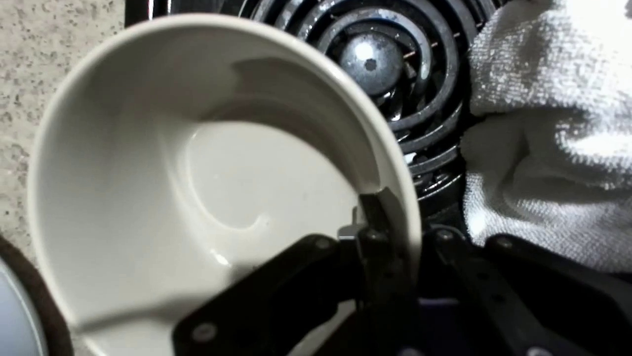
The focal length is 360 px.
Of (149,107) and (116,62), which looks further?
(149,107)

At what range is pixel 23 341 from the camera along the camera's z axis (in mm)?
232

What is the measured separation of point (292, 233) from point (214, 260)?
1.89 inches

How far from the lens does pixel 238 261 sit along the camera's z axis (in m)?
0.21

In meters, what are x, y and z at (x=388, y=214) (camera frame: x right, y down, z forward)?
(0.028, 0.014, 0.147)

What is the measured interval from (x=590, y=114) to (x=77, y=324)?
207 mm

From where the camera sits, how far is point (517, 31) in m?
0.15

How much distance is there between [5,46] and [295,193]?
23.9 centimetres

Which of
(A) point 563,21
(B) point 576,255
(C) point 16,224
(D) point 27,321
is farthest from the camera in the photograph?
(C) point 16,224

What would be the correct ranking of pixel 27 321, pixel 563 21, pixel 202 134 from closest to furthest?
1. pixel 563 21
2. pixel 202 134
3. pixel 27 321

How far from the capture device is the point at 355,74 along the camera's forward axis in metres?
0.21

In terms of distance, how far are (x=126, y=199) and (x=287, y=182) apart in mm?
82

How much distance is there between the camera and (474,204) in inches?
8.26

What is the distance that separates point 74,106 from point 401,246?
0.14 m

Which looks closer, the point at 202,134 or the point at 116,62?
the point at 116,62

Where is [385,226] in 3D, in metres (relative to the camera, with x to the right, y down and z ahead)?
(0.025, 0.018, 0.135)

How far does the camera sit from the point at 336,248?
0.12 metres

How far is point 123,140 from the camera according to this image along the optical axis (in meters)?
0.17

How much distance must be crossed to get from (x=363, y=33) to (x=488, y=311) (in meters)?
0.17

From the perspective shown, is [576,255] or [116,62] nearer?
[116,62]

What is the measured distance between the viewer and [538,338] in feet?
0.24

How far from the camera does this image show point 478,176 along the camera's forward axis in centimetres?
20.3

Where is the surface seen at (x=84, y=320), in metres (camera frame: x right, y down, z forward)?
(-0.099, 0.060, 0.153)
